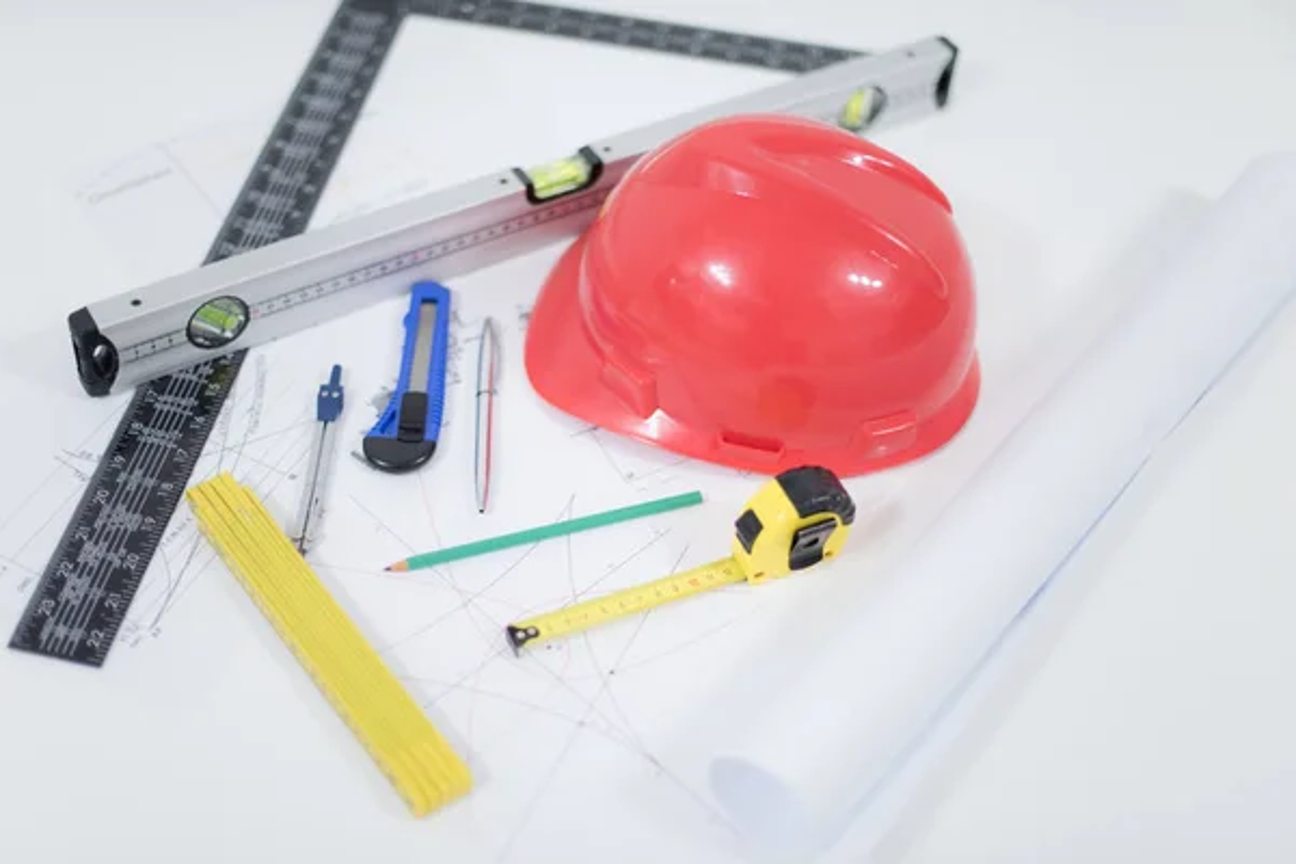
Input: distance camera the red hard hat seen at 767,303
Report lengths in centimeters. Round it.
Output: roughly 105 cm
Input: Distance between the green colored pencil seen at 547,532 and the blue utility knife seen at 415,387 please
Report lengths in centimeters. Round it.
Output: roughly 13 cm
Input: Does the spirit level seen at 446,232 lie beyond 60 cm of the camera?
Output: yes
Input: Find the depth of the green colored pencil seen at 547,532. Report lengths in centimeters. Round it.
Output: roughly 108 cm
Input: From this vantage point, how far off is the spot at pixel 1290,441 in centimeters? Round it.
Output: roughly 116 cm
